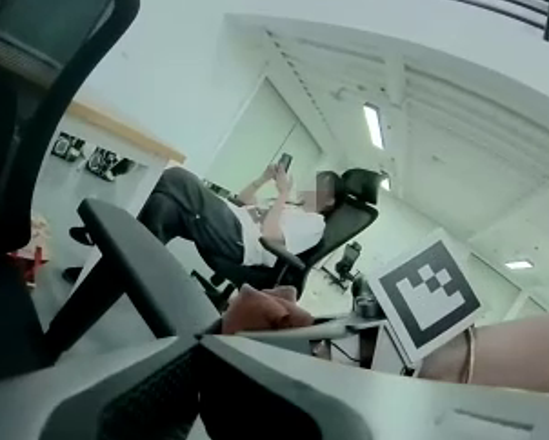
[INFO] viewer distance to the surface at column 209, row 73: 304.6 centimetres.
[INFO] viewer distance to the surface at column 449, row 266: 18.2 centimetres.
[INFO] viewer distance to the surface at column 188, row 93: 297.2 centimetres.
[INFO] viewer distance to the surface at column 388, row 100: 318.6 centimetres.
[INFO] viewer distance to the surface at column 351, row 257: 601.8 centimetres.
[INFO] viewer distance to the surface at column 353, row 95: 376.5 centimetres.
